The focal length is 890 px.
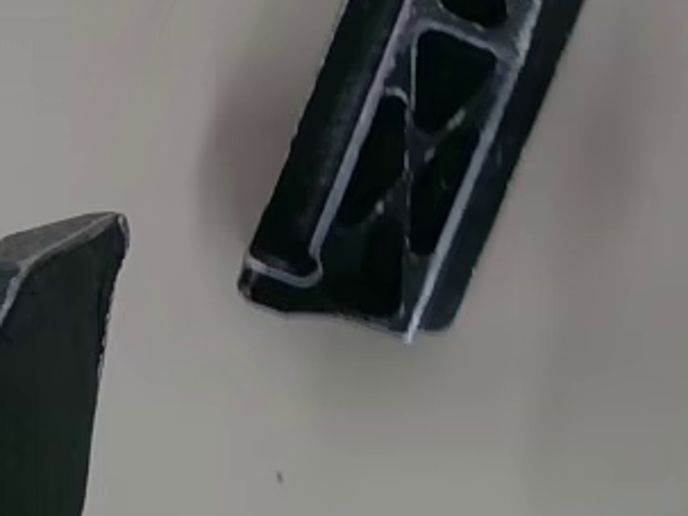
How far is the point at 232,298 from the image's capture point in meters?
0.114

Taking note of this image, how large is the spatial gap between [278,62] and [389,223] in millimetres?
26

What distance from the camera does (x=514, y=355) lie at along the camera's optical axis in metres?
0.110

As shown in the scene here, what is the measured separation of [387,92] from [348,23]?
11 mm

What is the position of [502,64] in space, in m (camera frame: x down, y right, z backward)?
(-0.022, 0.018, -0.098)

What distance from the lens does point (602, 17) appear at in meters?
0.104

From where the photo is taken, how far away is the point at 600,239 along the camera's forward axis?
0.107 metres

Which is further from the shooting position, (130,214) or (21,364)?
(130,214)

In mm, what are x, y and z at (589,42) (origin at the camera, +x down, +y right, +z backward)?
(-26, 30, -105)

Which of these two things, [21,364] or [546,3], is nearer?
[21,364]

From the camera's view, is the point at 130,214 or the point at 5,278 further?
the point at 130,214

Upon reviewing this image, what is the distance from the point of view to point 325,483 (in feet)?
0.368

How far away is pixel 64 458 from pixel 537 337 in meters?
0.055

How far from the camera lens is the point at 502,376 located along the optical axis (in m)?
0.110

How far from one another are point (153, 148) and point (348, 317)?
34mm

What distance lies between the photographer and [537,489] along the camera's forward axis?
109mm

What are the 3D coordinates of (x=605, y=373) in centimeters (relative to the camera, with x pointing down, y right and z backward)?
(1.3, 3.1, -10.7)

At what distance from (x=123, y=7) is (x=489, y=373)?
65 mm

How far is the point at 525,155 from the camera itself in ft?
0.353

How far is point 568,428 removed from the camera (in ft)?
0.355

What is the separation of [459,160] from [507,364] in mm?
27
